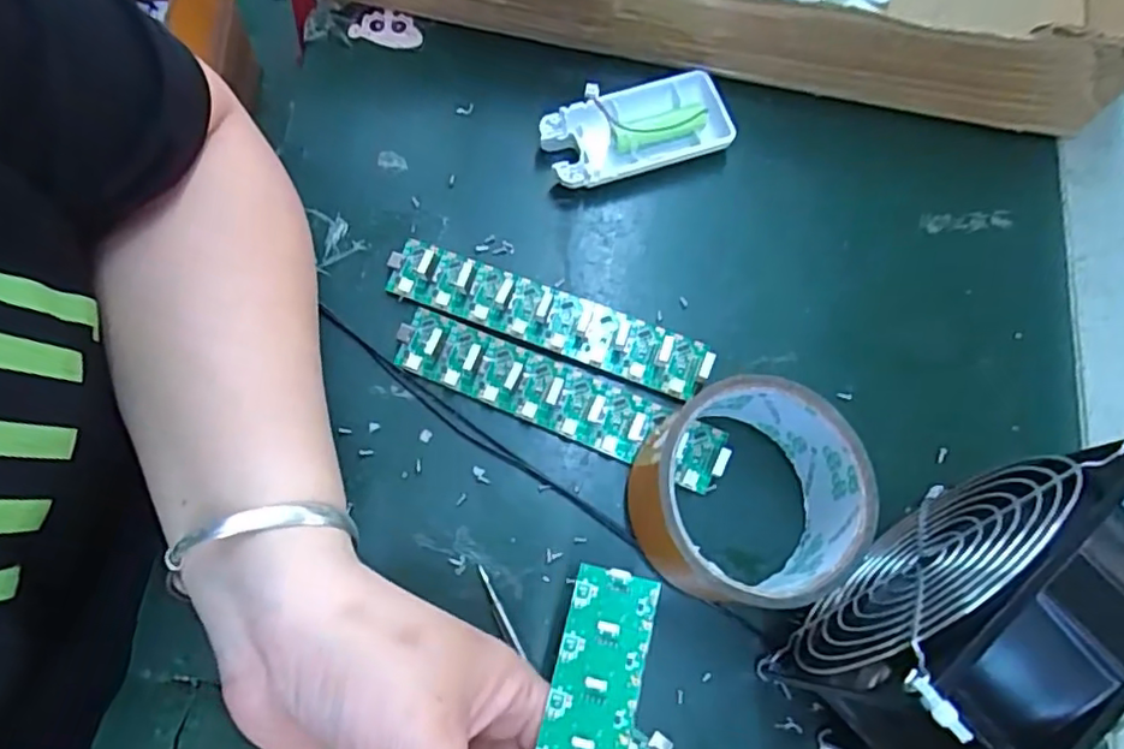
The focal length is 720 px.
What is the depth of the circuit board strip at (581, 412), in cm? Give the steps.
Edge pixels: (396, 334), (726, 470)
Real size ≈ 16.4 cm
Size in pixels = √((726 - 396)² + (470 - 334)²) = 357 px
Depth = focal length · real size / size in pixels = 720 · 16.4 / 357 = 33.1 cm
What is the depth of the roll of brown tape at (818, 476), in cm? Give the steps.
Edge pixels: (624, 496), (878, 496)
Real size ≈ 10.6 cm
Size in pixels = 878 - 624 = 254 px
Depth = focal length · real size / size in pixels = 720 · 10.6 / 254 = 30.0 cm
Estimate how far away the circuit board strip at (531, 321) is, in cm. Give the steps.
Edge pixels: (389, 261), (710, 378)
Real size ≈ 16.3 cm
Size in pixels = √((710 - 389)² + (378 - 261)²) = 342 px
Depth = focal length · real size / size in pixels = 720 · 16.3 / 342 = 34.3 cm
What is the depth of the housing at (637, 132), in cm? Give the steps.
Edge pixels: (541, 150), (722, 97)
Real size ≈ 9.8 cm
Size in pixels = √((722 - 541)² + (150 - 97)²) = 189 px
Depth = focal length · real size / size in pixels = 720 · 9.8 / 189 = 37.3 cm
